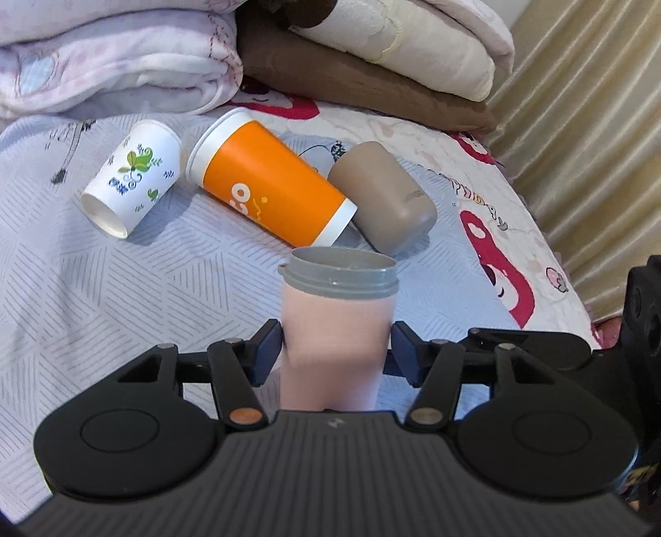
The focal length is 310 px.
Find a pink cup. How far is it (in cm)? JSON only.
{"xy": [338, 293], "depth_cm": 12.6}
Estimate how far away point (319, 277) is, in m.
0.127
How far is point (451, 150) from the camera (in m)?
0.637
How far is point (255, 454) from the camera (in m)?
0.048
